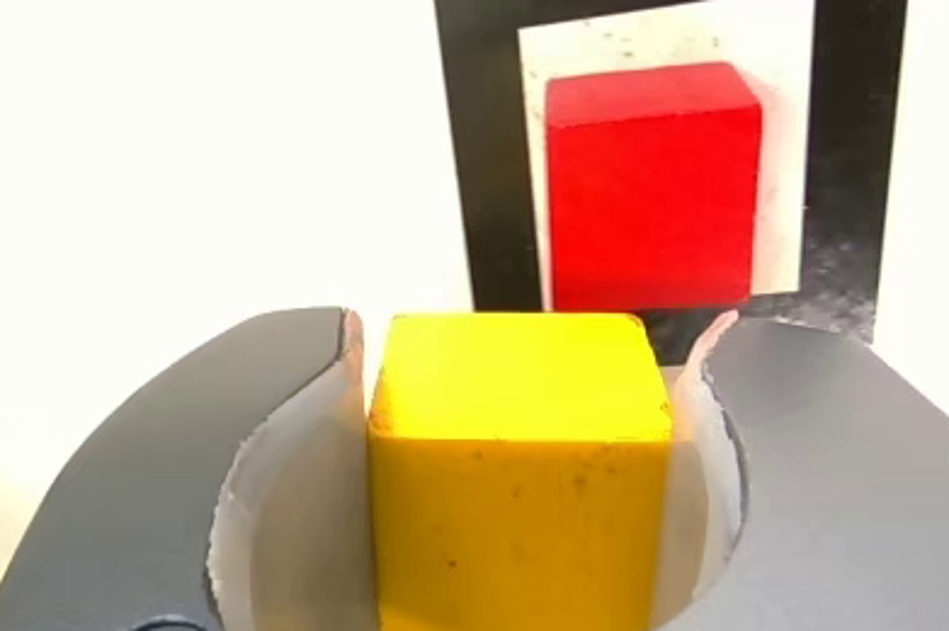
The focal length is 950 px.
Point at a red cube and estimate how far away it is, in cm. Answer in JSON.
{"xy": [651, 149], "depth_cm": 17.8}
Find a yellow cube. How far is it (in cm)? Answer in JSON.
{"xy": [486, 537], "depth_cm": 11.3}
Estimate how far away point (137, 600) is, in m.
0.077
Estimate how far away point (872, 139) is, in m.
0.208
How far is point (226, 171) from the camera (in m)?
0.239
